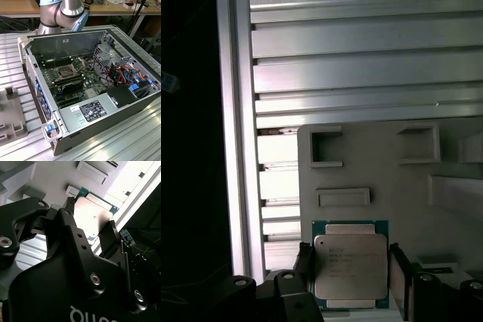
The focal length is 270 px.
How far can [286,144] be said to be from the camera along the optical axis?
0.299m

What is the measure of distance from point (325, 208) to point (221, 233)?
100.6cm

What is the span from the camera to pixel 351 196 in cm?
27.5

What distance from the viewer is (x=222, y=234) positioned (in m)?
1.150

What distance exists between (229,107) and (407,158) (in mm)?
204

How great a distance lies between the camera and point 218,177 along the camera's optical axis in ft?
3.780

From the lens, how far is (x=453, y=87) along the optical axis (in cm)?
29.1

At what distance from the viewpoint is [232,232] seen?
298mm

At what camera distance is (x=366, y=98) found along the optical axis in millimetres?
296

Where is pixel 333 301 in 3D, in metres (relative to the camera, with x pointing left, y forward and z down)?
(-0.006, 0.151, 0.081)

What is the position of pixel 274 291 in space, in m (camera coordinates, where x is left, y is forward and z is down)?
(0.019, 0.106, 0.052)

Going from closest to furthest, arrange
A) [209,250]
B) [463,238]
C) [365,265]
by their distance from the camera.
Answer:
1. [365,265]
2. [463,238]
3. [209,250]

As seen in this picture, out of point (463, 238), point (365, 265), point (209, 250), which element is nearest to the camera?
point (365, 265)

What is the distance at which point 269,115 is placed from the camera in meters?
0.302

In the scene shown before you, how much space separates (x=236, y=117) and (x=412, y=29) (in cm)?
22.0

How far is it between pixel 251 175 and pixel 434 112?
0.216 metres

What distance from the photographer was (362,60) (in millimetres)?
296

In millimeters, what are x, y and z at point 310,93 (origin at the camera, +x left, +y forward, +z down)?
(12, 300, -76)

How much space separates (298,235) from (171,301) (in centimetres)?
119.3

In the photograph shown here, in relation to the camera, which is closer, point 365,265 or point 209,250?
point 365,265

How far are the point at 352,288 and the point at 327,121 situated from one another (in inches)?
7.45

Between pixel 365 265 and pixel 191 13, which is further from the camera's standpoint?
pixel 191 13

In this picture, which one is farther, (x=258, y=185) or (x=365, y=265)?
(x=258, y=185)
